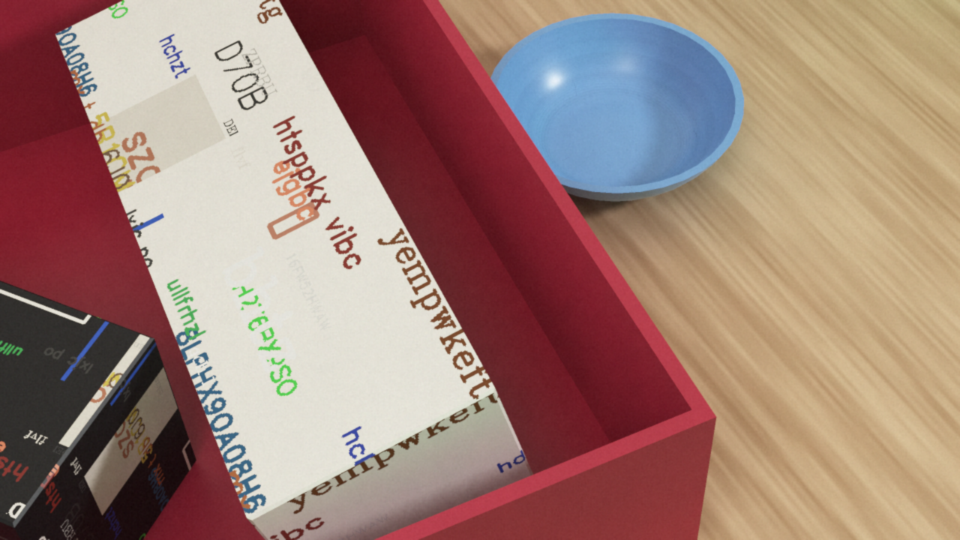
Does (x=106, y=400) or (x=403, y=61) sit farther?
(x=403, y=61)

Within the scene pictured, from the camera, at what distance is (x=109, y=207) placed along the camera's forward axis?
20.75 inches

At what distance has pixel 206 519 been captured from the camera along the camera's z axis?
0.444m

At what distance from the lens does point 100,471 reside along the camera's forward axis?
1.322 feet

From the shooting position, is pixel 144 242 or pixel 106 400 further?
pixel 144 242

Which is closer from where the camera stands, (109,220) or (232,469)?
(232,469)

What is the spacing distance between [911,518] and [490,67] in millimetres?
237

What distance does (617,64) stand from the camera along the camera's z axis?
0.553m

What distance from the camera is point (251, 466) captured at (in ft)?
1.231

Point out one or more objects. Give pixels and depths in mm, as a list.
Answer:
- bowl [622,103]: 550 mm

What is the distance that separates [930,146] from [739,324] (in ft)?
0.365

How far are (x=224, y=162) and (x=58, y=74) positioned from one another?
0.129 meters

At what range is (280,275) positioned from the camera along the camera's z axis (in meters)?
0.408

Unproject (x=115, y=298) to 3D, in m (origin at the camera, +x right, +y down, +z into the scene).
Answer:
(-0.124, 0.010, 0.500)

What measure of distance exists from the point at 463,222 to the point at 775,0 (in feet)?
0.559

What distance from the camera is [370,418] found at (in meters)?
0.375

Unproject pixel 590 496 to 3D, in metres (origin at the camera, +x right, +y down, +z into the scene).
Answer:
(0.028, 0.058, 0.377)

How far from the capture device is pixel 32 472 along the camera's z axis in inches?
14.99
